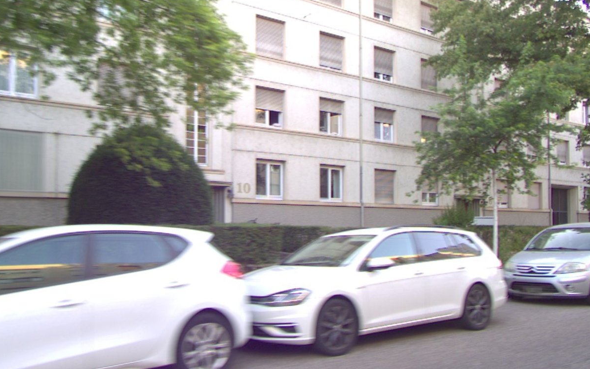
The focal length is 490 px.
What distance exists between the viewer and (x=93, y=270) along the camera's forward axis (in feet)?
13.0

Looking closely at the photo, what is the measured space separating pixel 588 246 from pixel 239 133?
44.0 feet

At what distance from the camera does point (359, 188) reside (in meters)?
24.6

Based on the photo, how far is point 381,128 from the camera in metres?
26.3

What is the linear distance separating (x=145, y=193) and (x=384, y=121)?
17.6 m

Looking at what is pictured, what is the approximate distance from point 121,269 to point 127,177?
25.0 feet

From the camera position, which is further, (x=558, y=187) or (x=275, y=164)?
(x=558, y=187)

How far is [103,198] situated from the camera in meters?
11.2

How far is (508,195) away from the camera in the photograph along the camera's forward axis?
32.7 m

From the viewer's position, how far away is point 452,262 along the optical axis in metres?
7.06

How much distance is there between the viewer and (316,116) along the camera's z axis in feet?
76.0

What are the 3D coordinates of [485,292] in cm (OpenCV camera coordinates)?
(271, 150, 739)

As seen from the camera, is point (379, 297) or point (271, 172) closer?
point (379, 297)

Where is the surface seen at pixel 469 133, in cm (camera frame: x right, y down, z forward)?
(536, -152, 1623)

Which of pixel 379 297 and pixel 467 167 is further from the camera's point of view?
pixel 467 167

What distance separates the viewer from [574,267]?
956 centimetres

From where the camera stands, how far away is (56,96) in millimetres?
15854

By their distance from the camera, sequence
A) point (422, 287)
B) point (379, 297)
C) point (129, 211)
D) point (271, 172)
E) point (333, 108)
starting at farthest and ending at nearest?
point (333, 108) → point (271, 172) → point (129, 211) → point (422, 287) → point (379, 297)

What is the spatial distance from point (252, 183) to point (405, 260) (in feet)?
47.9

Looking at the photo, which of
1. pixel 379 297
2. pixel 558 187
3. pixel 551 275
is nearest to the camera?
pixel 379 297

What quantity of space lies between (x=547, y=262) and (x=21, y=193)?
14.6m

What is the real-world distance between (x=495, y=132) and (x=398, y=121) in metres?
10.2

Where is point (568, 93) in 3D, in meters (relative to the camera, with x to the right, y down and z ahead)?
(9.06, -2.92, 17.96)
